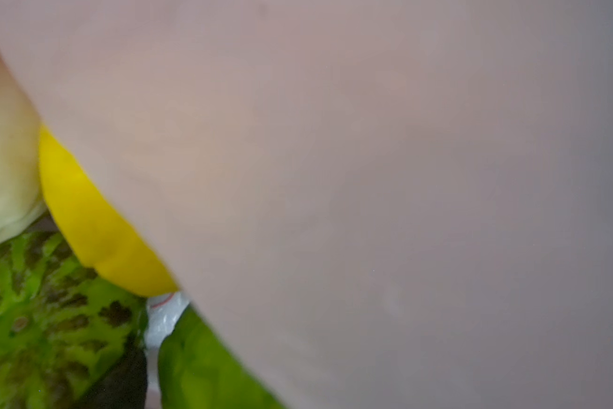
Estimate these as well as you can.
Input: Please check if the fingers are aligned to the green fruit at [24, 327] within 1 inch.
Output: no
